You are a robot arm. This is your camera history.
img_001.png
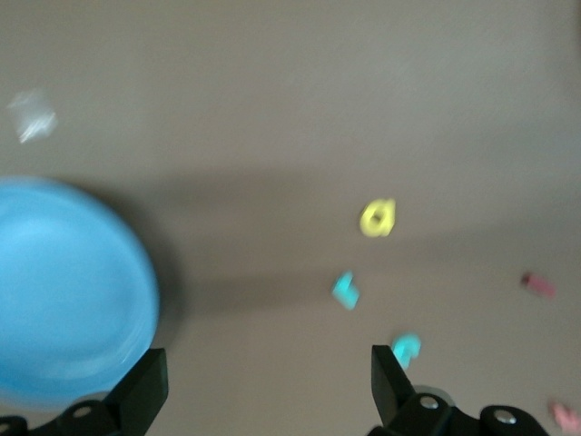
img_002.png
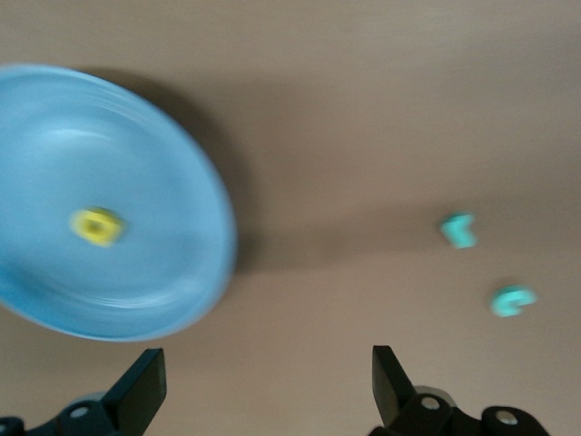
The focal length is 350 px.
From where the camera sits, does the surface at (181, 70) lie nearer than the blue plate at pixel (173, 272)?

Yes

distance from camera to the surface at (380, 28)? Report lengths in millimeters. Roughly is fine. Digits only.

201

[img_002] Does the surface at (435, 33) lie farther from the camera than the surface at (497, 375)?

No

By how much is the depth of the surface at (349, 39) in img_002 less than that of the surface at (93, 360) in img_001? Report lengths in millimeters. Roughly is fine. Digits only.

116

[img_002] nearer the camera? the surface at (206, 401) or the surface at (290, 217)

surface at (290, 217)

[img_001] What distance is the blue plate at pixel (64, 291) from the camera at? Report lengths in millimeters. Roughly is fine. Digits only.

307

